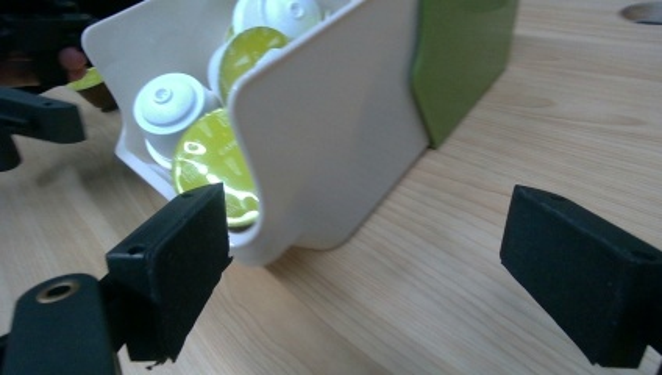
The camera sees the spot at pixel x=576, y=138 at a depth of 8.2 inches.
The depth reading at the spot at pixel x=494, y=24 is 8.6 inches.
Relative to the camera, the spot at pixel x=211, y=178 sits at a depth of 5.5 inches.
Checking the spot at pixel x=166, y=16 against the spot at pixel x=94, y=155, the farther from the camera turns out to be the spot at pixel x=94, y=155.
